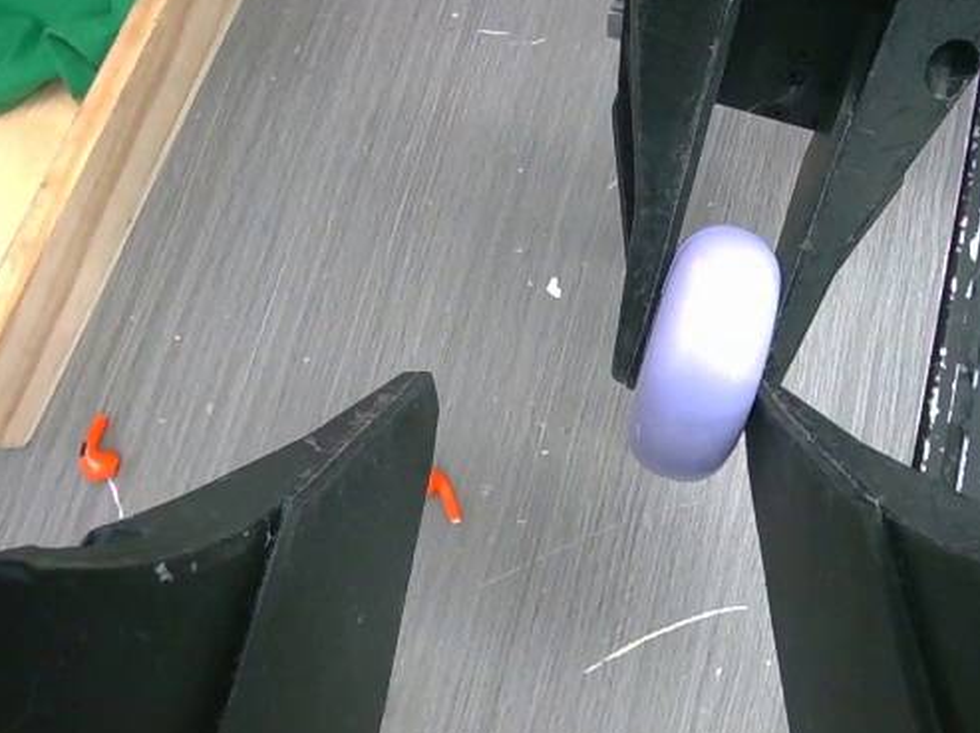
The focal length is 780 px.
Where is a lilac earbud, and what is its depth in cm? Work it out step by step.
Location: (718, 310)
Opposite edges: (669, 477), (743, 230)
Size in the image = √((743 - 669)² + (477 - 230)²) = 258 px
Real size ≈ 4.6 cm
Depth = focal length × real size / size in the image = 780 × 4.6 / 258 = 13.9 cm
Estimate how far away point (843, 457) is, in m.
0.101
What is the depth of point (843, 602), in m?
0.091
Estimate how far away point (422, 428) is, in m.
0.141
